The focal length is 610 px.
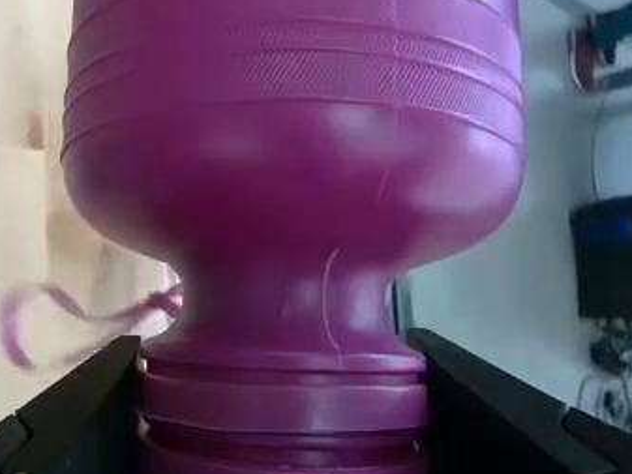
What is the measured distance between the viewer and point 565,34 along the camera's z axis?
9.710 feet

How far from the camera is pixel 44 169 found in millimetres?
341

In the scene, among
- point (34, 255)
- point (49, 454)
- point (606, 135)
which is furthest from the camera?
point (606, 135)

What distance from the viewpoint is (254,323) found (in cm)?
8.3

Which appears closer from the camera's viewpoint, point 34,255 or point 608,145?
point 34,255

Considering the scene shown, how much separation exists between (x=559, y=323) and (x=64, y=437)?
2830 mm

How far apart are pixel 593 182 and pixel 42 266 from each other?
120.20 inches

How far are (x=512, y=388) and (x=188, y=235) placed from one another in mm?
48

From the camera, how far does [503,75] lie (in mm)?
91

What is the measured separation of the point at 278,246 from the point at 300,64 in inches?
0.92

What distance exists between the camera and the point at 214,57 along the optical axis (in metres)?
0.08

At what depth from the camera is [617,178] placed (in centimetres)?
309.7

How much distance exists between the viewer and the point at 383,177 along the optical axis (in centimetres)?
8.0

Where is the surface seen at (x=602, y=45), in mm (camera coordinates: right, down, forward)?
(1219, -821, 2888)

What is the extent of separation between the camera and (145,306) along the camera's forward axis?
0.38 m

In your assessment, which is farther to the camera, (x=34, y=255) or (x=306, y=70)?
(x=34, y=255)

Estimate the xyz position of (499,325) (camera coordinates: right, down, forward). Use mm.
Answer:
(659, 326, 2344)

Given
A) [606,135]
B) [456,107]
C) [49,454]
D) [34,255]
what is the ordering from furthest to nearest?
[606,135], [34,255], [456,107], [49,454]

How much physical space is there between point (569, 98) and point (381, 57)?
3.11 metres

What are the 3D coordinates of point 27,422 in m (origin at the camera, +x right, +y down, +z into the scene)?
(-0.034, 0.022, 0.067)

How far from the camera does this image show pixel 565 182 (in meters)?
2.83

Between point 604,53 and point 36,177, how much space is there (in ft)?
9.92
